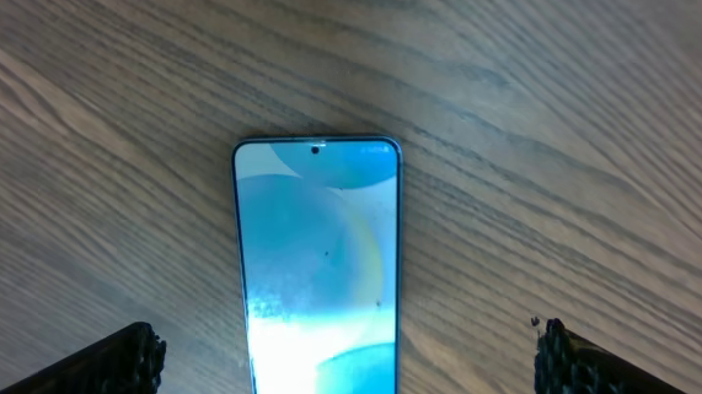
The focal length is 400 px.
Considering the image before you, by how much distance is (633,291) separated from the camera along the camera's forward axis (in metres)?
0.202

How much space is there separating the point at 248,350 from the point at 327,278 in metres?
0.057

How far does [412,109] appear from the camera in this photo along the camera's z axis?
18.2cm

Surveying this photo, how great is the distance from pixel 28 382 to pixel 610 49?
0.225 m

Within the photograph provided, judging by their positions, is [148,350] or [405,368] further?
[405,368]

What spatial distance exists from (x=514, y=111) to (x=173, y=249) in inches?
6.87

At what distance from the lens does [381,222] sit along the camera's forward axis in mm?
183

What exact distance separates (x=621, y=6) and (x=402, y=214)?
0.132 metres

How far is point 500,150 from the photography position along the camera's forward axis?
0.186 m

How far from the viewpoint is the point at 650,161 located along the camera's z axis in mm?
188

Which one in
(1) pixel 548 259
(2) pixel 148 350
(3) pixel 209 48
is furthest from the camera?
(1) pixel 548 259

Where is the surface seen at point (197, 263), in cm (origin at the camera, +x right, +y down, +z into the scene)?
(-7.6, 3.3, 19.7)

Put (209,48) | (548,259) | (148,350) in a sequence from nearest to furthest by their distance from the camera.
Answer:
1. (148,350)
2. (209,48)
3. (548,259)

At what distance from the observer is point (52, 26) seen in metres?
0.173

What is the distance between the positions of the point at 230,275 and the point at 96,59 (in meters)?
0.114

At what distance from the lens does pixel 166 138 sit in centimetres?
18.4

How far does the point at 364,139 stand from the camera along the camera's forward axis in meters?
0.175

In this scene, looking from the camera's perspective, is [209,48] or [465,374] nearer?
[209,48]

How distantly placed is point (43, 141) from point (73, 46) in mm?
46

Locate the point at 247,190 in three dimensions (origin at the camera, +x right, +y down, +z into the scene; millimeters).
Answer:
(-46, -3, 179)

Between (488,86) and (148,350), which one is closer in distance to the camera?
(148,350)

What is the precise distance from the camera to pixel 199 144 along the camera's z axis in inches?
7.26

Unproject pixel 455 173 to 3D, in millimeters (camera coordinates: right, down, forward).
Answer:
(49, -11, 188)
